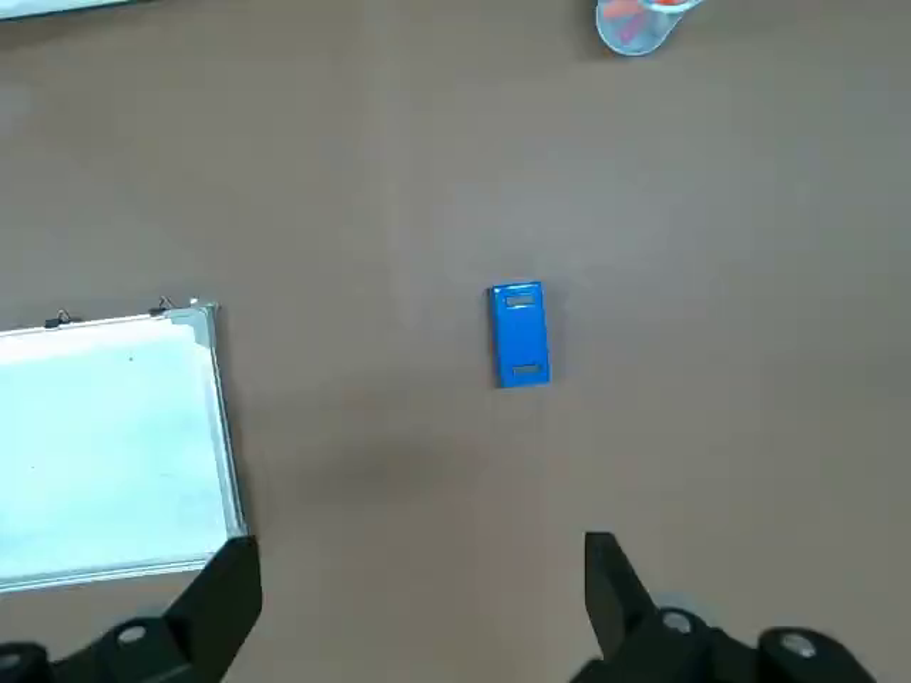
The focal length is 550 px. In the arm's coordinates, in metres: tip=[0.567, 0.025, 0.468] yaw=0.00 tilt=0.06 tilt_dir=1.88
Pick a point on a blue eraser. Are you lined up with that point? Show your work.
Blue eraser: at (517, 305)
Going straight down, the gripper lands at: (458, 368)
Offset right in the picture ≈ 0.062 m
Offset up in the picture ≈ 0.070 m
Picture right, in the arm's axes = (cos(yaw), sin(yaw)) = (cos(0.00), sin(0.00)) = (1.000, 0.000)
Picture up, in the arm's axes = (-sin(yaw), cos(yaw)) = (0.000, 1.000)
Move = offset right * picture right + offset up * picture up = 0.062 * (1.000, 0.000) + 0.070 * (0.000, 1.000) = (0.062, 0.070) m
New position = tip + move = (0.567, 0.025) + (0.062, 0.070) = (0.629, 0.095) m
Distance to move = sqrt(0.062^2 + 0.070^2) = 0.094 m
Lined up (within 0.02 m)? 0.094 >= 0.02, so no
